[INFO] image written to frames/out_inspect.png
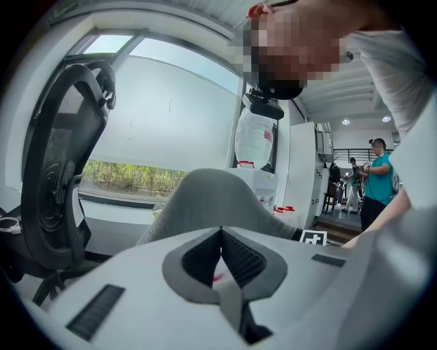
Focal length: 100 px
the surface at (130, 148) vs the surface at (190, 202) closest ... surface at (190, 202)
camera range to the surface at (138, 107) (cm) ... 74.0
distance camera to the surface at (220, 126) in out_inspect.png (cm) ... 119.5
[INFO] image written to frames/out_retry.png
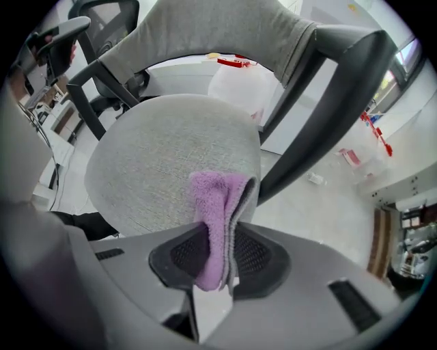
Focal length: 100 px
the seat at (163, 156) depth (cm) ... 15.1
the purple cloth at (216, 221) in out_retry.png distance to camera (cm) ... 9.3
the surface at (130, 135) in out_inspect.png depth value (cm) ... 74.0
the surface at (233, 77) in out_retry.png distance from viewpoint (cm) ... 33.0
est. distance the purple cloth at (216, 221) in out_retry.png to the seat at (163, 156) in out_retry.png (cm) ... 12.7
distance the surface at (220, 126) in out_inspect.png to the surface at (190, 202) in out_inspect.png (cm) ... 115.1
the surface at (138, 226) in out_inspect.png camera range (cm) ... 56.7
